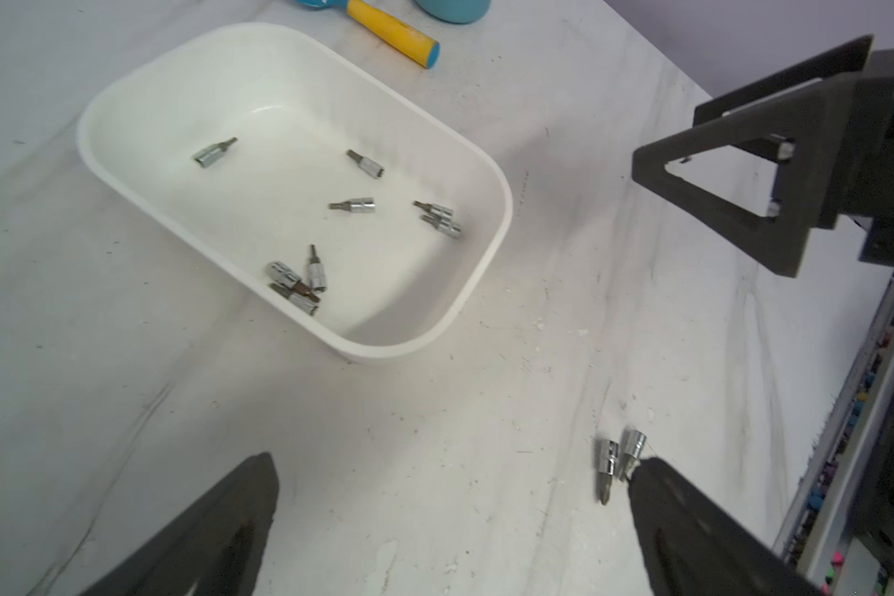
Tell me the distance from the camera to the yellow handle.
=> approximately 375 mm
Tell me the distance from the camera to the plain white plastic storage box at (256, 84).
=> approximately 296 mm
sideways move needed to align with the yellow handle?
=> left by 44 mm
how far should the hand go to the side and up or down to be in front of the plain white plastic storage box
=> left by 161 mm, up by 77 mm
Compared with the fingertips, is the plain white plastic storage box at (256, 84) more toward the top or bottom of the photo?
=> top
